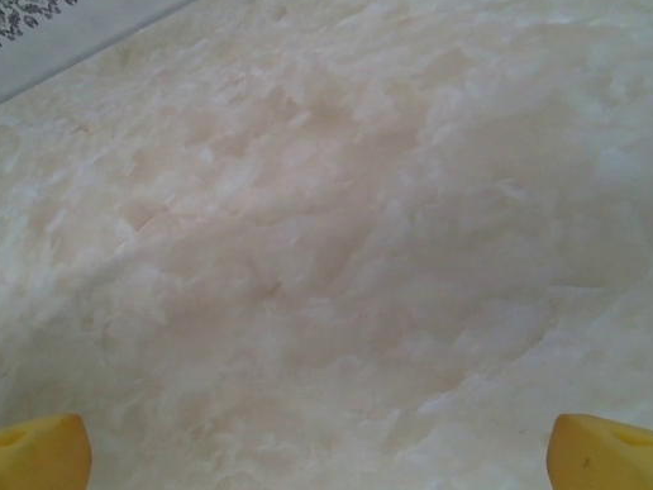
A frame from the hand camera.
Q: Assess if the spot at pixel (291, 355) is at a larger distance from the camera than the spot at pixel (442, 48).
A: No
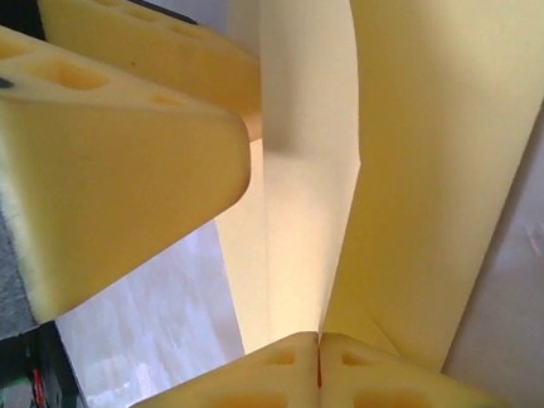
Q: Assess if the spot at pixel (349, 328) is at a larger distance from the camera than the spot at pixel (144, 93).
A: Yes
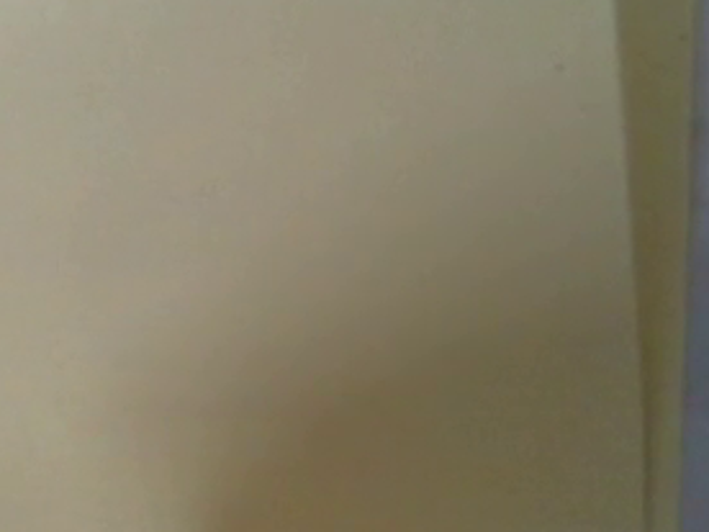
Q: Assess if the spot at pixel (57, 427) is at a larger distance from the camera than the spot at pixel (481, 389).
A: Yes
